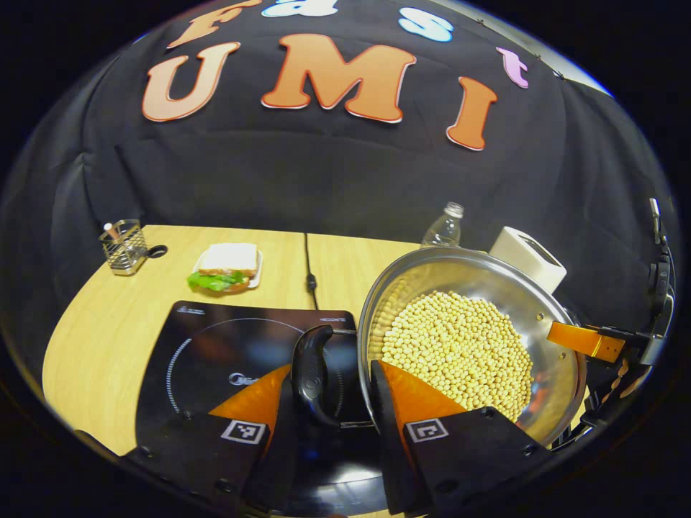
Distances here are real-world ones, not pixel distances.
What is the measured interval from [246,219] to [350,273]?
38.3cm

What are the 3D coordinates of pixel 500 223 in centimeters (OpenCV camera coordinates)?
(62.6, -16.4, 76.5)

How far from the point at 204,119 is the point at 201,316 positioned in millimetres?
573

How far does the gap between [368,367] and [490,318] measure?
19.7cm

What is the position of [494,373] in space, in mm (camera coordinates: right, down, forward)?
(153, 130, 169)

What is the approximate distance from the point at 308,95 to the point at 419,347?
0.631 metres

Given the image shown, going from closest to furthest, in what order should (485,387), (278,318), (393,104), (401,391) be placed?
(401,391) → (485,387) → (278,318) → (393,104)

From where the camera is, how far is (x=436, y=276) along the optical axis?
0.244m

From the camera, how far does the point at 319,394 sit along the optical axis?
0.098m

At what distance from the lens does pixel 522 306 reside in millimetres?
219

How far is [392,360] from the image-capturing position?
0.592 ft

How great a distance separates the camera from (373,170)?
0.603m

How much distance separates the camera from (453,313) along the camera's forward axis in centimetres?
23.4

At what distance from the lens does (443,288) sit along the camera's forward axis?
0.829 feet

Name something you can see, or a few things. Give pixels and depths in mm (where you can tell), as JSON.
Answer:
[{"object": "plate", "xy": [255, 281], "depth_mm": 405}, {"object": "wire holder", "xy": [123, 249]}, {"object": "black induction cooktop", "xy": [211, 359], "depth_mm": 210}, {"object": "steel pot", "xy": [524, 301], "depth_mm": 218}, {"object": "cable", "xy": [312, 286]}]

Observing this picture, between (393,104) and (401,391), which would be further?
(393,104)

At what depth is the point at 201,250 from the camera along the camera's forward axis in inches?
18.19
